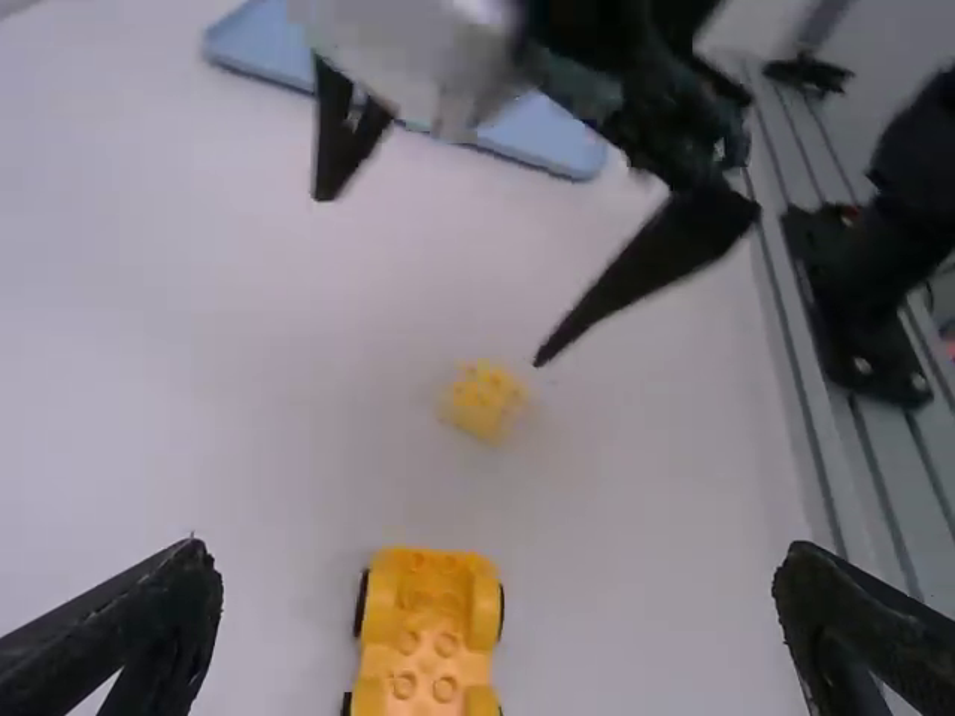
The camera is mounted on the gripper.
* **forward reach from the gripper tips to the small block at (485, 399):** 0.21m
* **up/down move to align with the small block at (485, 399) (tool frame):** down 0.09m
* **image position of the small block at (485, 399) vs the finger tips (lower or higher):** higher
